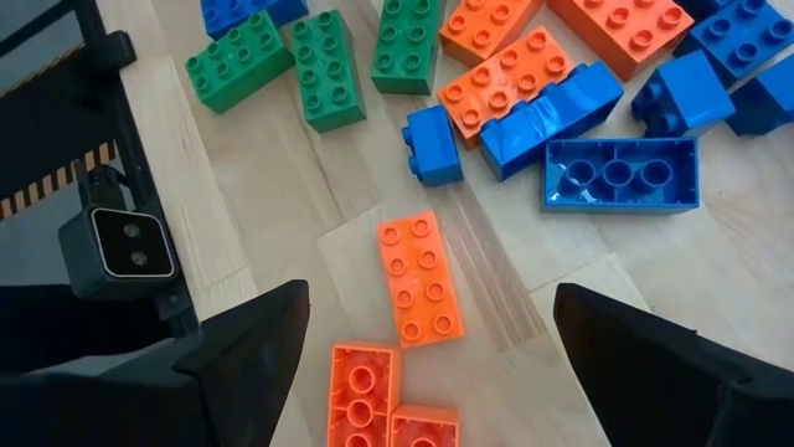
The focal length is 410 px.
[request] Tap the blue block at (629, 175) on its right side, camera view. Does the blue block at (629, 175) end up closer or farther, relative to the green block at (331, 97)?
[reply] closer
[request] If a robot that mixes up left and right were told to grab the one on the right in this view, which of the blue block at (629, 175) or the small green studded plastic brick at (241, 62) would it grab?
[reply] the small green studded plastic brick
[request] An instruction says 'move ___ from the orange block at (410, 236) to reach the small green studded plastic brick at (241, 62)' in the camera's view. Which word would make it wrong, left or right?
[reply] right
